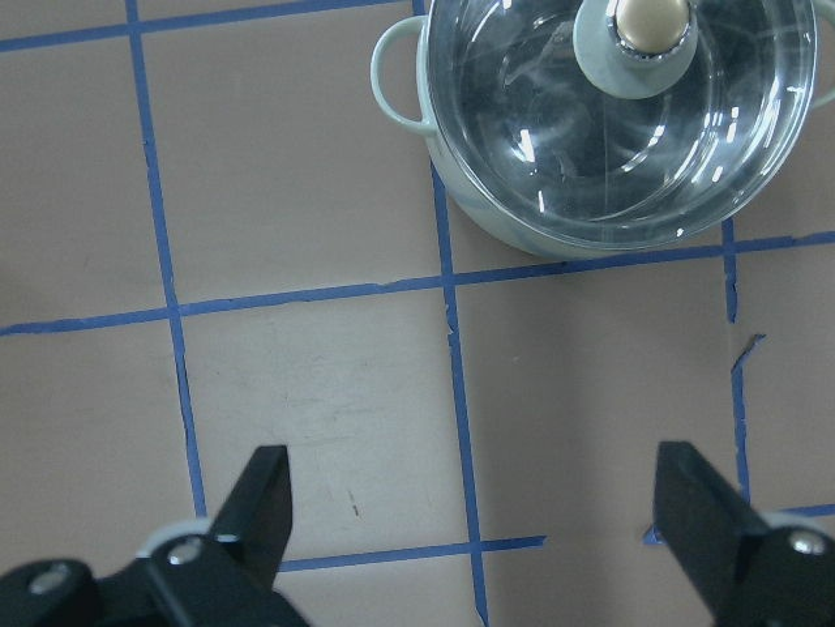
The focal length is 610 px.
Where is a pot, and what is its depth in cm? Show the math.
Position in the image: (522, 222)
Opposite edges: (405, 129), (801, 129)
Span in the image = 801 - 405 = 396 px
Real span ≈ 24.2 cm
Depth = focal length * real span / span in the image = 610 * 24.2 / 396 = 37.3 cm
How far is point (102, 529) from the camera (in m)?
0.538
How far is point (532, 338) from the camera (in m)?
0.522
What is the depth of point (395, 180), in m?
0.514
